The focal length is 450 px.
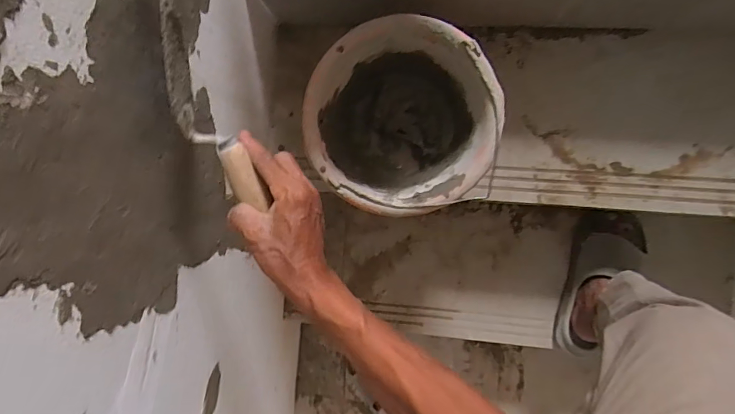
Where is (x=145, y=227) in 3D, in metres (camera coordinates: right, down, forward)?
(-0.204, 0.018, 0.393)

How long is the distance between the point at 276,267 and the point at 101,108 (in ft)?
0.621

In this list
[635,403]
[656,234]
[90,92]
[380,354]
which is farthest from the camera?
[656,234]

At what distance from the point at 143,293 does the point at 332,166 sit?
28.3 cm

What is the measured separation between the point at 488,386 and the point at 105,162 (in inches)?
39.32

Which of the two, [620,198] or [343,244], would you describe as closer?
[620,198]

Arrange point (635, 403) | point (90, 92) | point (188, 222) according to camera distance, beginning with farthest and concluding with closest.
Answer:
1. point (188, 222)
2. point (635, 403)
3. point (90, 92)

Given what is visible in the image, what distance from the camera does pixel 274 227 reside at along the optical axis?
0.390 m

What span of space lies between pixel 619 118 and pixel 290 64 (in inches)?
20.78

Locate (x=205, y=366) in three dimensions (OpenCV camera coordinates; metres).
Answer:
(-0.207, 0.202, 0.563)

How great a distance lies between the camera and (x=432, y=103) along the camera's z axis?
68.4cm

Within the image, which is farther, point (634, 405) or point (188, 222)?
point (188, 222)

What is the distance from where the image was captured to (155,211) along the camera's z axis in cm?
40.7

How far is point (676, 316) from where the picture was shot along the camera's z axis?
1.459ft

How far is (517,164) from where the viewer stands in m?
0.717

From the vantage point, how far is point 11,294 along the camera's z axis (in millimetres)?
259

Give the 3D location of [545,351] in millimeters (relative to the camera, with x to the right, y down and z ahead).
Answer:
(384, 314, 1034)

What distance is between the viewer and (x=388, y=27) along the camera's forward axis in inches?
22.99

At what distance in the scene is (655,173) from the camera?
2.321 ft

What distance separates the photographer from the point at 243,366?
2.248ft

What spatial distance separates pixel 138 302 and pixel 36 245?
142 mm

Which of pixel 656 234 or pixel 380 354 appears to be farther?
pixel 656 234

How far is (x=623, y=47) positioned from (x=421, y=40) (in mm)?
335
